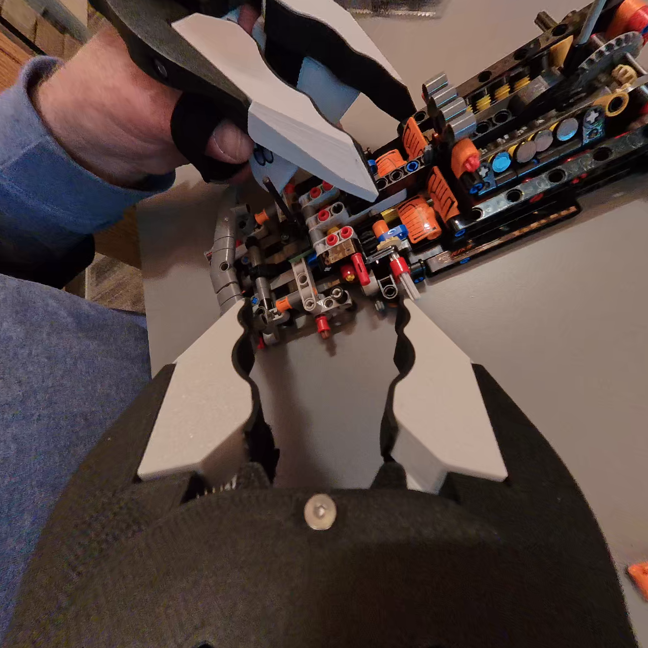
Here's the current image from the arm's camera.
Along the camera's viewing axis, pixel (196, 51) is ten centimetres out.
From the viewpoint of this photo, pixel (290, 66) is fifteen centimetres away.
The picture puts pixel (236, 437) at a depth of seven centimetres.
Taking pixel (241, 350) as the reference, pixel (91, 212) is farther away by twelve centimetres.
